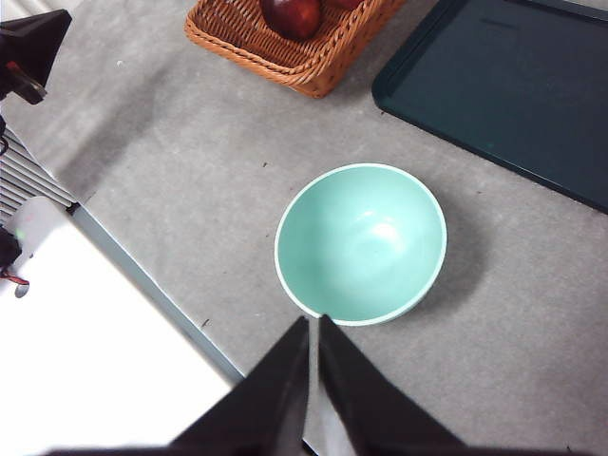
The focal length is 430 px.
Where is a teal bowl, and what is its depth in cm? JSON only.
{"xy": [360, 243], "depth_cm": 34.7}
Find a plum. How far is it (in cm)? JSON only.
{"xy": [292, 14], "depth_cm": 42.1}
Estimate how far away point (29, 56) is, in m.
0.387
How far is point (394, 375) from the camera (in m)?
0.303
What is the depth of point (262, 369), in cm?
9.0
